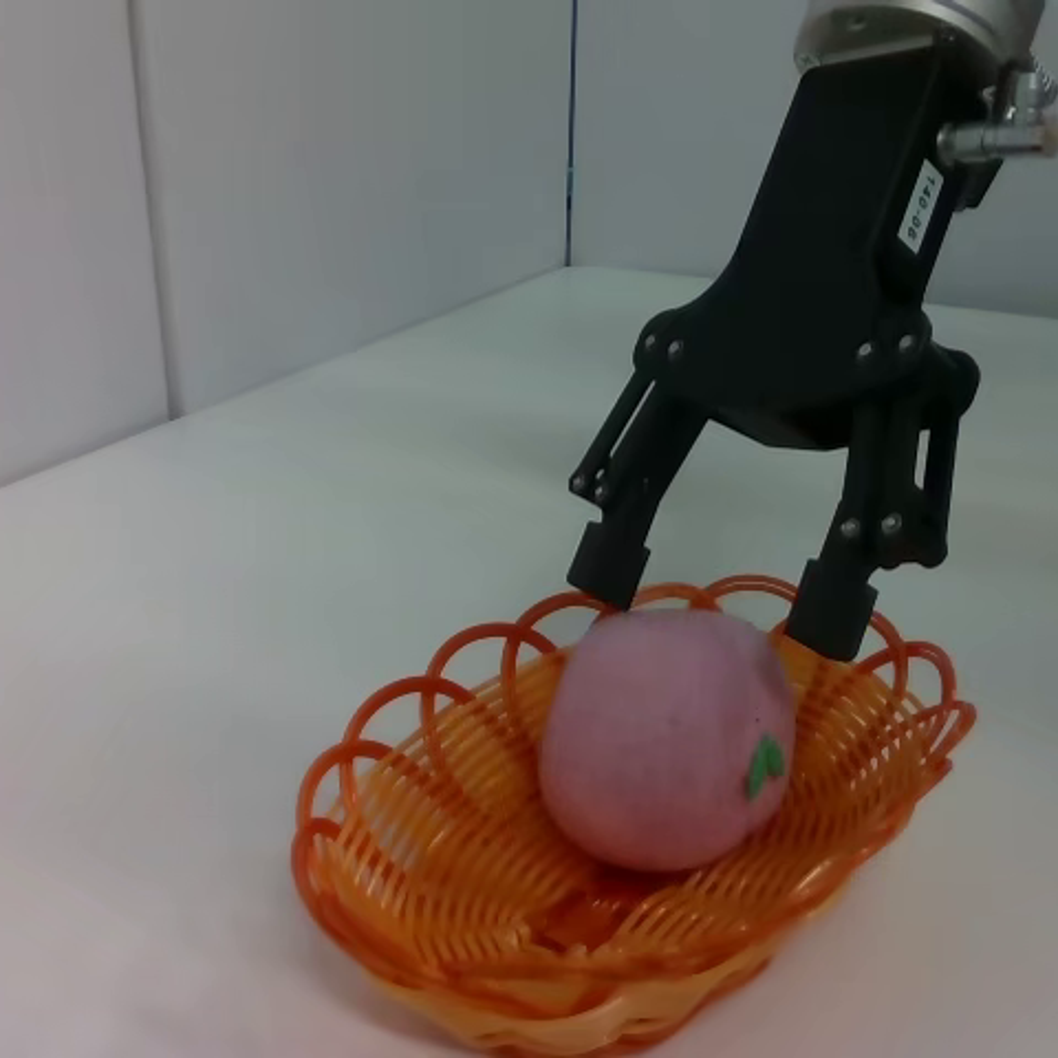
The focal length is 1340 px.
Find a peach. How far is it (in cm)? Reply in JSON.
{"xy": [668, 739], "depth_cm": 29.4}
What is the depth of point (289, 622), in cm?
43.6
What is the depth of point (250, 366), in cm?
64.4
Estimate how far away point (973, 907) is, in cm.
31.0
